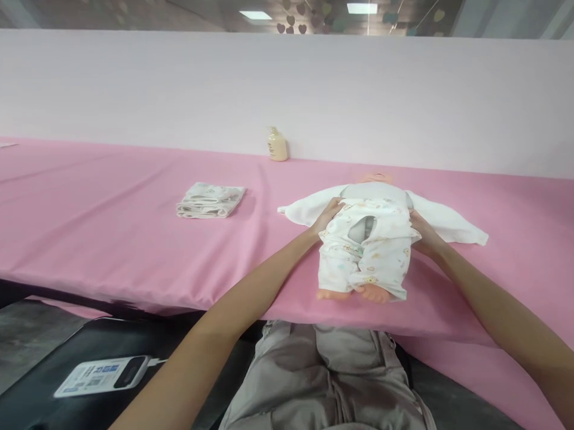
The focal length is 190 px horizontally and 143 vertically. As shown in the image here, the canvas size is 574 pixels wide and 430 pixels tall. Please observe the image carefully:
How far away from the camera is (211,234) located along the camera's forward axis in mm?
486

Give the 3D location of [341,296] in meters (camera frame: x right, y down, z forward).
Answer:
(0.080, 0.161, 0.265)

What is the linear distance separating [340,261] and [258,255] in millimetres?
190

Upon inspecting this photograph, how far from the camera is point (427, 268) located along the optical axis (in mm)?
311

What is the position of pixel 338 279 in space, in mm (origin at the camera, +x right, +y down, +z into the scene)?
(77, 129, 271)

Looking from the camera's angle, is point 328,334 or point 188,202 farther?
point 188,202

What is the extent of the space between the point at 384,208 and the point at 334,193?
7.32 inches

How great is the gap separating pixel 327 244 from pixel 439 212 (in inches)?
11.47

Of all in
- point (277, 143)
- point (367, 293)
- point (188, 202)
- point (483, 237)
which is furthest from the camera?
point (277, 143)

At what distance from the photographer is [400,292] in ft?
0.705

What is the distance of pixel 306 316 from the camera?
0.936ft

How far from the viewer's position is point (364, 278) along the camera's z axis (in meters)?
0.232

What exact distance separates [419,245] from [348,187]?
9.94 inches

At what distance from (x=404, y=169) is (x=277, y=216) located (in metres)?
0.587

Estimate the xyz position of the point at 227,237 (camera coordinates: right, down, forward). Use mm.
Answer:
(-129, 69, 467)

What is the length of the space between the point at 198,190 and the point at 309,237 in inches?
14.46

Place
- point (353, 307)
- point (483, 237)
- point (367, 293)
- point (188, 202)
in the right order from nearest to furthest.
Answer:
1. point (367, 293)
2. point (353, 307)
3. point (483, 237)
4. point (188, 202)

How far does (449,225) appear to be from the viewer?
34.1cm

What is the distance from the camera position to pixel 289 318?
0.294 m

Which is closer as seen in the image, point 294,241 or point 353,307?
point 353,307

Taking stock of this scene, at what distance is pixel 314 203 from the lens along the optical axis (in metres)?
0.474

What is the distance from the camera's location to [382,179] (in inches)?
18.31
